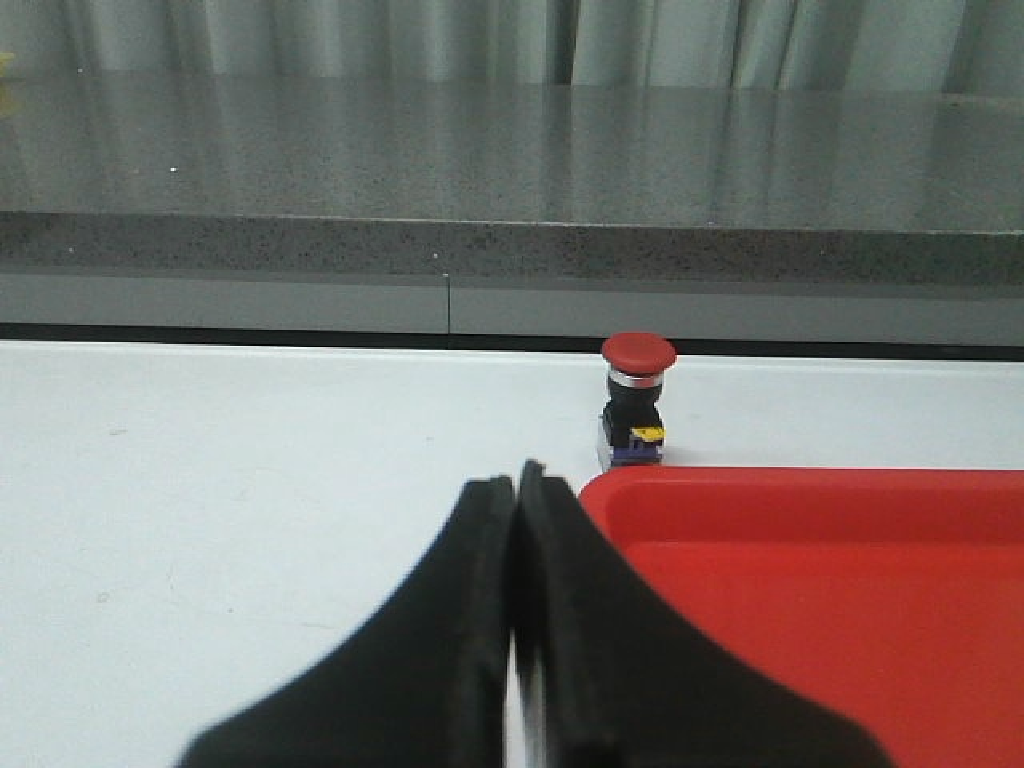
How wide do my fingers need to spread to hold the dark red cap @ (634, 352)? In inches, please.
1.5 in

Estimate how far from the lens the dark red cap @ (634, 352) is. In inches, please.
15.8 in

